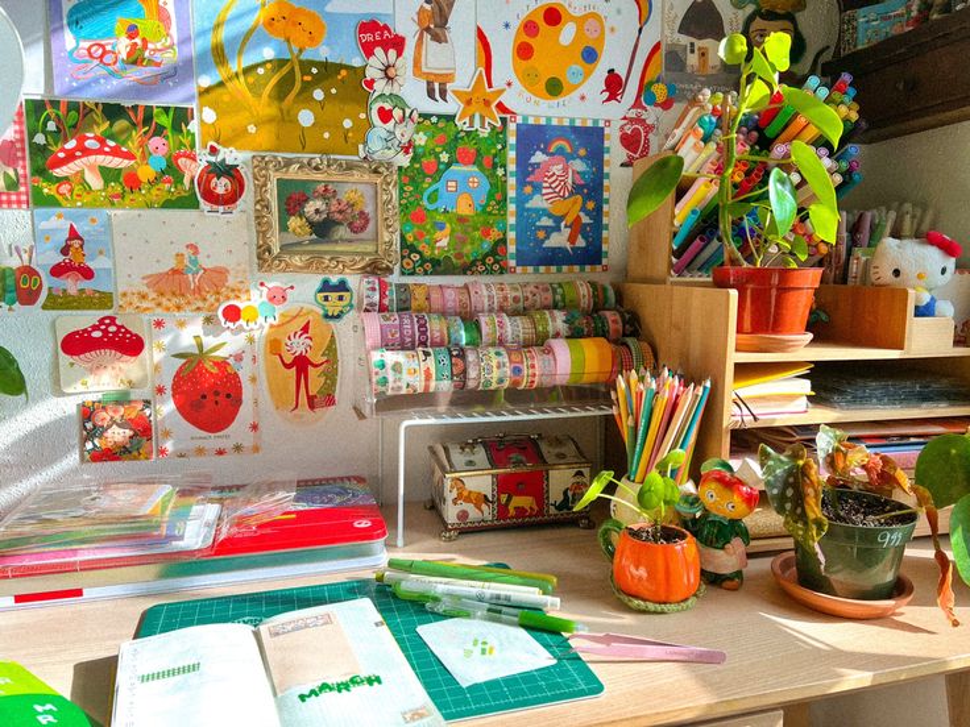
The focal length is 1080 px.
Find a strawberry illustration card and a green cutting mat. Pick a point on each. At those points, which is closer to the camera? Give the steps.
Strawberry illustration card: at (203, 387), depth ≈ 104.3 cm
Green cutting mat: at (409, 640), depth ≈ 79.1 cm
Compare the depths: 79.1 < 104.3
Closer: green cutting mat
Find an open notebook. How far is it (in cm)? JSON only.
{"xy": [273, 674], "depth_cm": 74.1}
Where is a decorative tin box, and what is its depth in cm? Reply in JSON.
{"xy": [508, 481], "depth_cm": 100.6}
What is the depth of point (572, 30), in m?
1.085
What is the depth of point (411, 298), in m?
1.053
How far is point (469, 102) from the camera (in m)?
1.070
